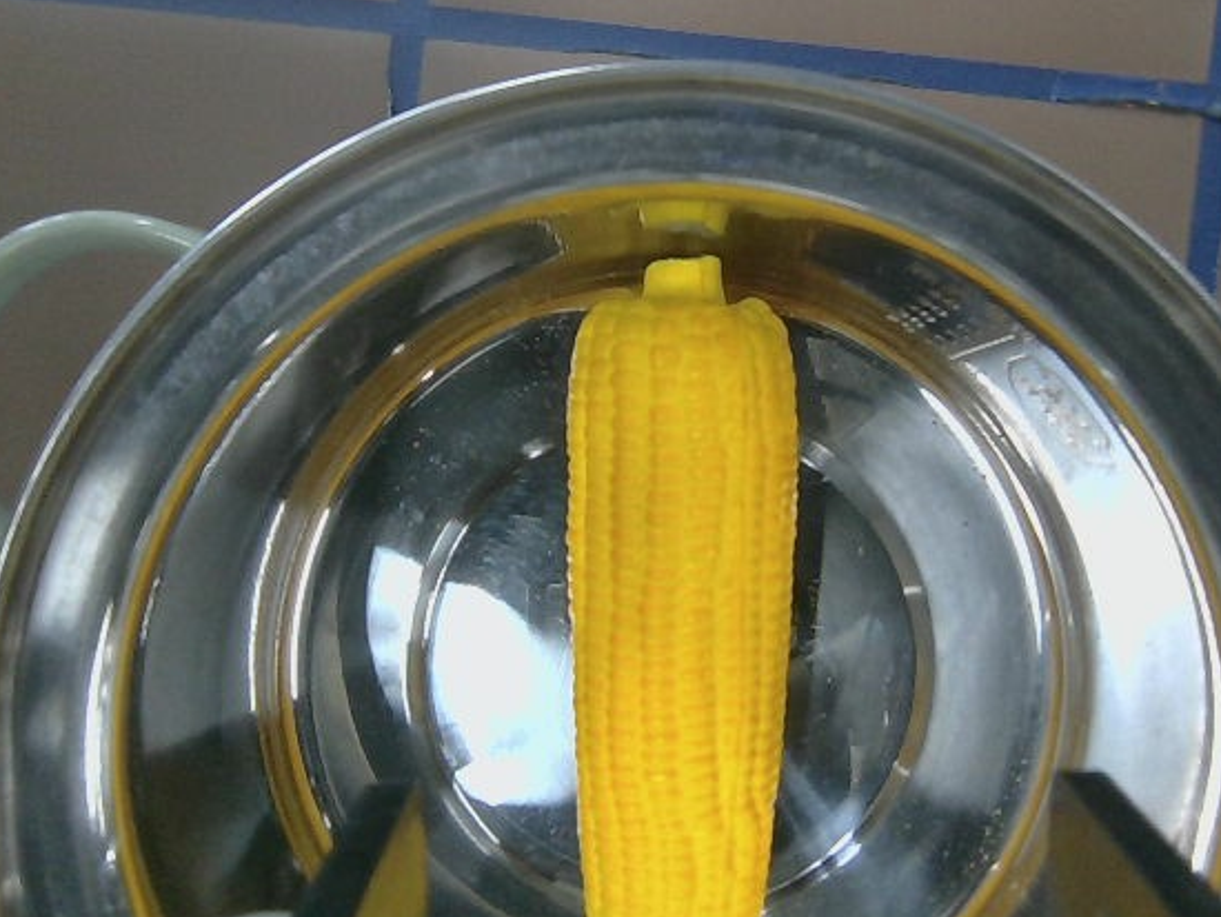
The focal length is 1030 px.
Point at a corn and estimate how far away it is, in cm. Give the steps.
Location: (680, 380)
Endpoints: (571, 608), (789, 608)
Span in the image = 789 - 571 = 218 px
Physical span ≈ 4.6 cm
Distance from the camera = focal length · physical span / span in the image = 1030 · 4.6 / 218 = 21.7 cm
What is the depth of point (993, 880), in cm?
23.7
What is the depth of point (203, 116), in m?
0.305
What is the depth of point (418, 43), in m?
0.304
